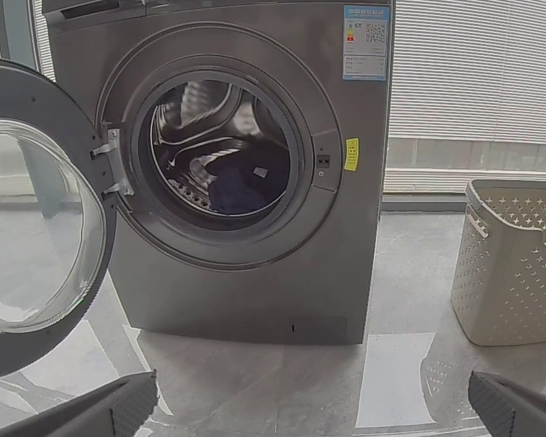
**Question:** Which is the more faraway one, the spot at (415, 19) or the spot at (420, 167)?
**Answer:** the spot at (420, 167)

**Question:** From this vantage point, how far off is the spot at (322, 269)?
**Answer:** 65 centimetres

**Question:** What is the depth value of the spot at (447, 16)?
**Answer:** 97 centimetres

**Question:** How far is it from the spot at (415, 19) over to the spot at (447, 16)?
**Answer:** 12 centimetres

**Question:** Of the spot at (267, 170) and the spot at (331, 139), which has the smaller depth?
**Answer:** the spot at (331, 139)

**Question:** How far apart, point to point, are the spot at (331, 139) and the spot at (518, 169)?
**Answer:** 120 centimetres

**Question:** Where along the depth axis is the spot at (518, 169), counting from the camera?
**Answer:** 123 centimetres

